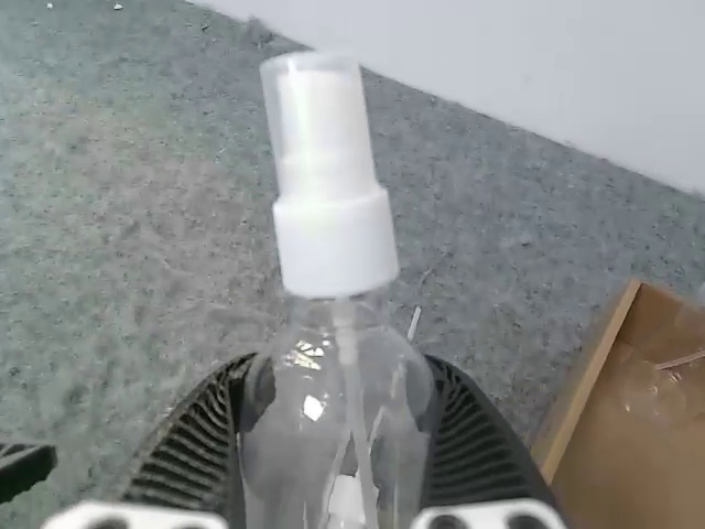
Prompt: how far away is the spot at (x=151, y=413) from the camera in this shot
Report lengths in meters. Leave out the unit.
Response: 0.266

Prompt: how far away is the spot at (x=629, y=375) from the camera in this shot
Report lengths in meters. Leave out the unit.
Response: 0.284

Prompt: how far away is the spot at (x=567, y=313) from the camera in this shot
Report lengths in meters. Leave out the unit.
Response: 0.311

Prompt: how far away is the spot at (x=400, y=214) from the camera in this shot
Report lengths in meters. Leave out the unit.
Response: 0.356

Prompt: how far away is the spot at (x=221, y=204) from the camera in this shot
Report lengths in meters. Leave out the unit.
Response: 0.357

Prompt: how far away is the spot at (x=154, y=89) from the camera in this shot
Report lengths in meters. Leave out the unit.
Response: 0.436

